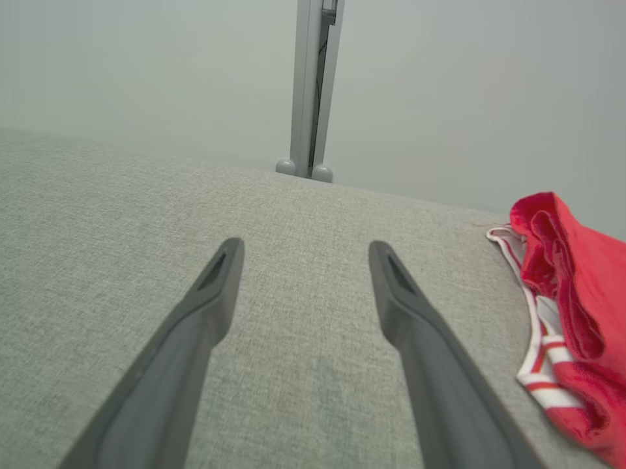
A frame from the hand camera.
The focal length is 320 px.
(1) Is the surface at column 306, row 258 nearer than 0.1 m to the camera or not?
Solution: No.
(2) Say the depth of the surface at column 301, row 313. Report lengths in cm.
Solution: Close to 16.9 cm.
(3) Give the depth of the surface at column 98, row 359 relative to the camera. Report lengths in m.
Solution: Around 0.136 m.
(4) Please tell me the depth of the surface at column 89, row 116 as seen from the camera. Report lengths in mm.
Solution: 646 mm from the camera.
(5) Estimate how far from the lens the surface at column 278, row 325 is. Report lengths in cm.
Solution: It's 16.1 cm away.
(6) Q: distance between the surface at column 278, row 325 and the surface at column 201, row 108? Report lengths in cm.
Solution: I'd say 54.0 cm.
